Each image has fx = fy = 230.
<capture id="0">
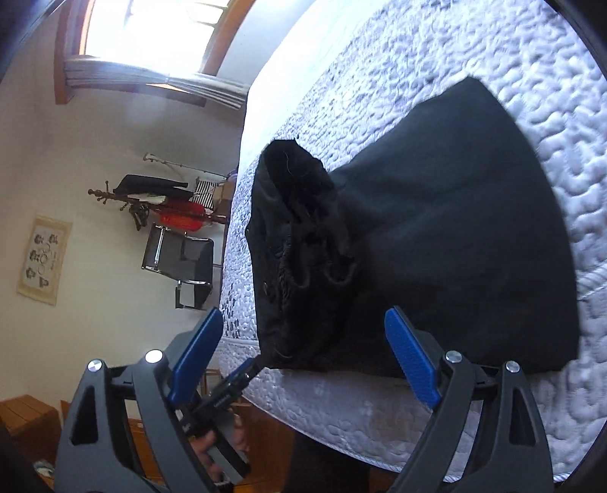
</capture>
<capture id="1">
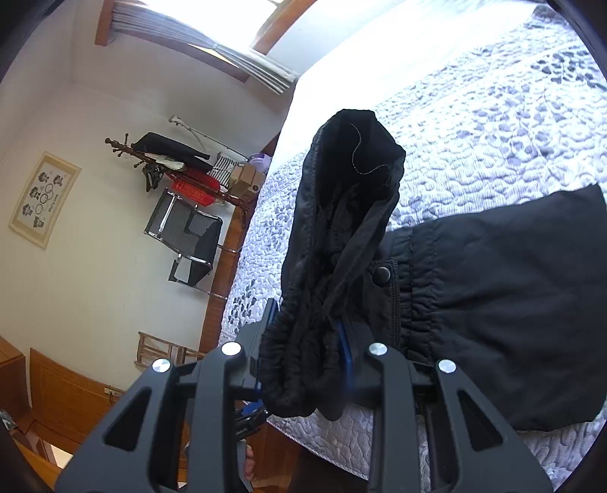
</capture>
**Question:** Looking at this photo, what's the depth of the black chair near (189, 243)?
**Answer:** 1.89 m

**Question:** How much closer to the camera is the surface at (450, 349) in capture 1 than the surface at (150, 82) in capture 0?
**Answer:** 1.15 m

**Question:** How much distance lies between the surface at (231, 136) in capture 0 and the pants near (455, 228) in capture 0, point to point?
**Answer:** 2.59 m

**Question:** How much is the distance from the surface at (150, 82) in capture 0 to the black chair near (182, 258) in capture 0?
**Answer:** 1.69 m

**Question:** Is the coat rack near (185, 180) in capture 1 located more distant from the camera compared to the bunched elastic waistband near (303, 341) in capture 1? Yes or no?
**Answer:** Yes

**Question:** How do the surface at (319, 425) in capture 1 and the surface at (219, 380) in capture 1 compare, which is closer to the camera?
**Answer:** The surface at (219, 380) in capture 1

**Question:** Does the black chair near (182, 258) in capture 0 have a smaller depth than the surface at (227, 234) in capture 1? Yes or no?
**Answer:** Yes

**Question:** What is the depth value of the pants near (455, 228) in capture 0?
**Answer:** 0.12 m

